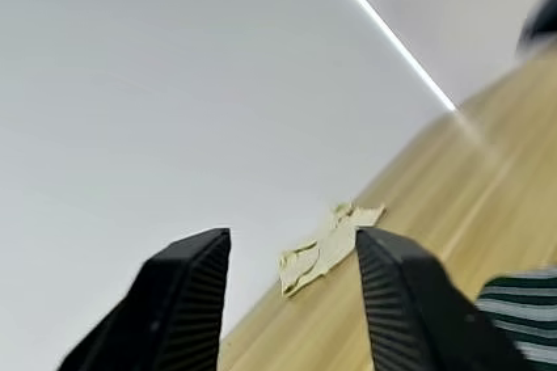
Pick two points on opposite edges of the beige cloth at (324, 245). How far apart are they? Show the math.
True size ~ 21.9 cm
Opposite edges: (282, 282), (368, 208)
Size in pixels = sqrt((368 - 282)**2 + (282 - 208)**2) = 113 px
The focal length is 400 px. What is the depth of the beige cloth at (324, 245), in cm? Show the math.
Distance from the camera = focal length * true size / size in pixels = 400 * 21.9 / 113 = 77.5 cm
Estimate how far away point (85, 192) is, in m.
0.64
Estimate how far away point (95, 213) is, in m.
0.64
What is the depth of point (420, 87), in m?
0.98
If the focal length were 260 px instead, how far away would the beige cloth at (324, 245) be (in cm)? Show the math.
Distance from the camera = focal length * true size / size in pixels = 260 * 21.9 / 113 = 50.4 cm
